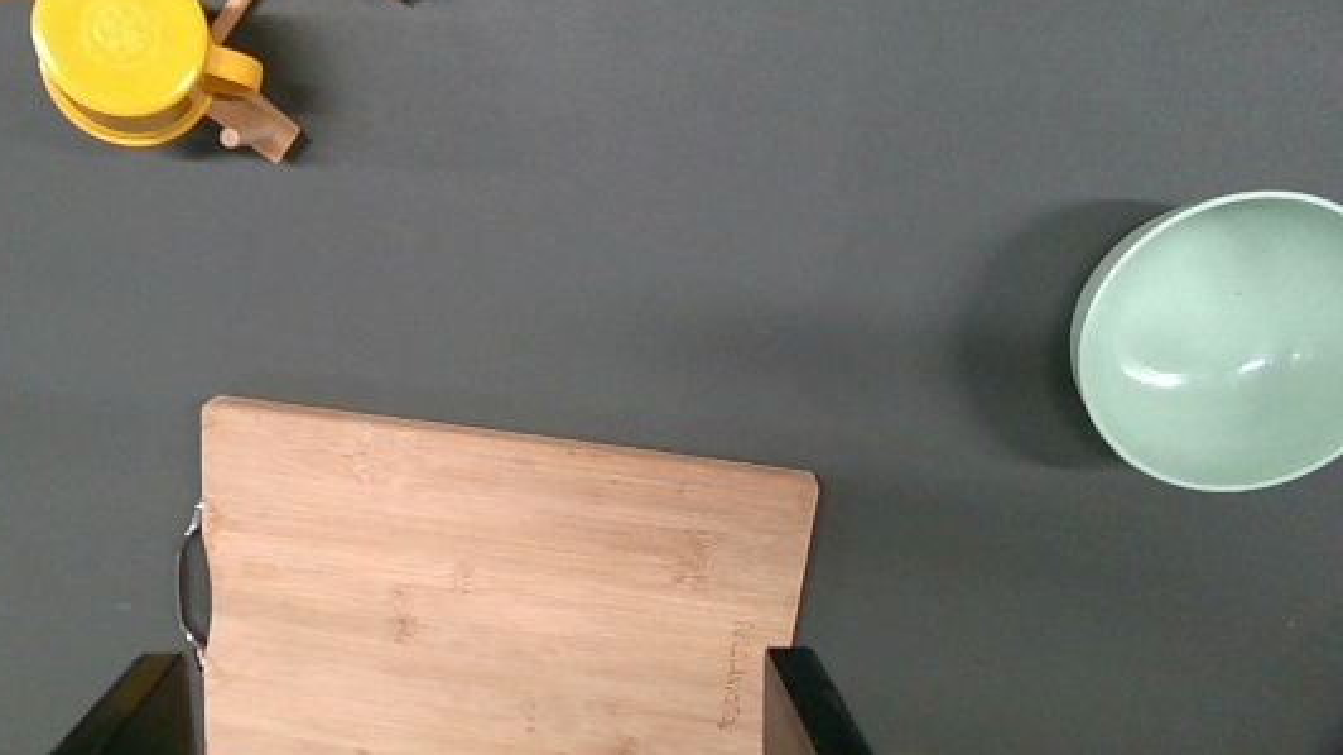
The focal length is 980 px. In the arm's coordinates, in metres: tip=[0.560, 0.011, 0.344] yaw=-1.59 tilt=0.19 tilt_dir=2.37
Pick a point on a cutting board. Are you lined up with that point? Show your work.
Cutting board: at (493, 624)
Spot straight below the gripper: (612, 310)
Gap right in the image ≈ -0.066 m
Gap up in the image ≈ -0.174 m
Image right, in the arm's axes = (cos(yaw), sin(yaw)) = (cos(-1.59), sin(-1.59)) = (-0.019, -1.000)
Image up, in the arm's axes = (-sin(yaw), cos(yaw)) = (1.000, -0.019)
Move = gap right · image right + gap up · image up = -0.066 · (-0.019, -1.000) + (-0.174) · (1.000, -0.019) = (-0.173, 0.069) m
Target = tip + move = (0.560, 0.011) + (-0.173, 0.069) = (0.387, 0.080) m
Distance to move = √((-0.173)² + 0.069²) = 0.186 m
Lined up (within 0.02 m)? 0.186 ≥ 0.02, so no
